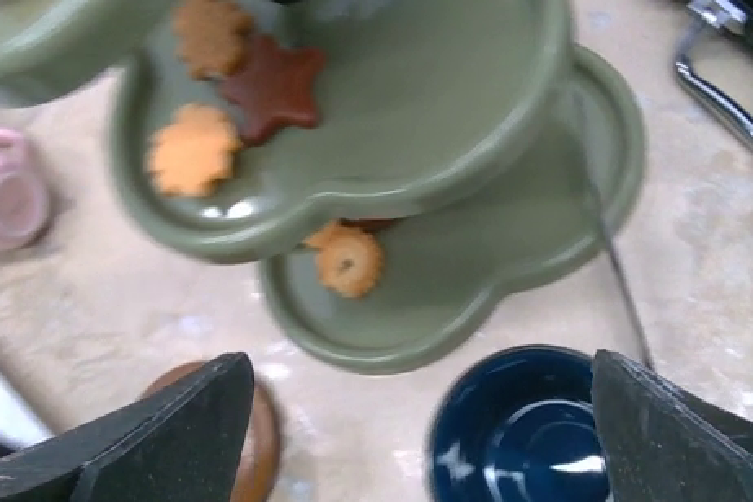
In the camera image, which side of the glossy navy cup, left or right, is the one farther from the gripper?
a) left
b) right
b) right
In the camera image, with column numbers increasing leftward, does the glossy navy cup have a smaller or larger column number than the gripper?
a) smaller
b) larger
a) smaller
